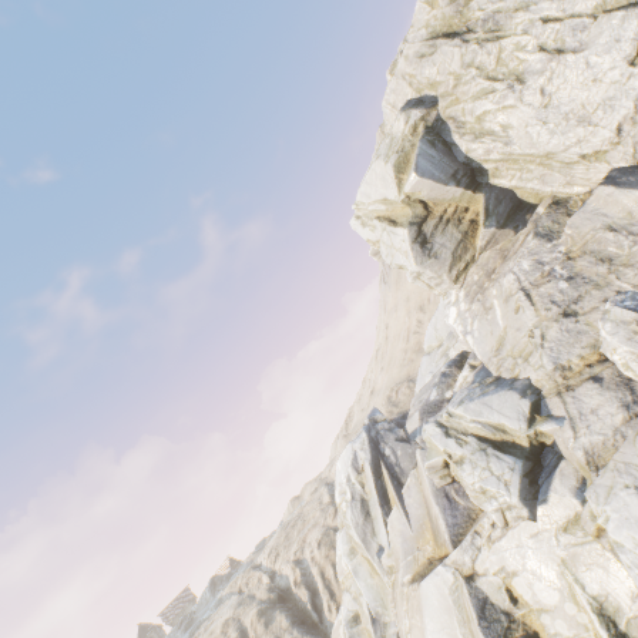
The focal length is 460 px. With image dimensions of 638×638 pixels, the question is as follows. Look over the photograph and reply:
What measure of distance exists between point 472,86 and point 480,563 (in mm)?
19319

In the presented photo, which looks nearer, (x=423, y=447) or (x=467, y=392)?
(x=467, y=392)

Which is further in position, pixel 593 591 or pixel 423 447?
pixel 423 447

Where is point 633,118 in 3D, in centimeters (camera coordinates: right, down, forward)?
(1084, -705, 1683)

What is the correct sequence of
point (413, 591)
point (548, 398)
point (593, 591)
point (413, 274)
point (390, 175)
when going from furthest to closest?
1. point (413, 274)
2. point (390, 175)
3. point (413, 591)
4. point (548, 398)
5. point (593, 591)

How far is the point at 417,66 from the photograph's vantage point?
23.0 metres

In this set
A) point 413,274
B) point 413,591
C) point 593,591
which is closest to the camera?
point 593,591

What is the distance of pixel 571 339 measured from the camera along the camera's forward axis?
1738cm

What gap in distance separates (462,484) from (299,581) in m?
19.2

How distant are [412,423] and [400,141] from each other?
47.6 feet

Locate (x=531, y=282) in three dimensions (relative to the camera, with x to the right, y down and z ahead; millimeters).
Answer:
(8598, -1568, 19705)

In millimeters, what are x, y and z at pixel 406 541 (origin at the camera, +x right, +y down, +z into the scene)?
(3764, 9905, 21502)

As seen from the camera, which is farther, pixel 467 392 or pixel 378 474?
pixel 378 474

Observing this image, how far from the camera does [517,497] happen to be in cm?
1664

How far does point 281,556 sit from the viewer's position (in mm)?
41989

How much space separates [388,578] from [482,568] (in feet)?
20.6

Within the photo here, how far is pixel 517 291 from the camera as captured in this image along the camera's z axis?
20.1 meters

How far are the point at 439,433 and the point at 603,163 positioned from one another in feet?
40.3

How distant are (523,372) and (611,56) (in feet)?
37.8

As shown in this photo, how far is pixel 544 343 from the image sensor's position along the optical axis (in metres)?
18.1

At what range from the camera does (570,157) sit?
1862cm

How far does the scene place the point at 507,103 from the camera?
1931 centimetres

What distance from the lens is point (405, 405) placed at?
42.2 meters
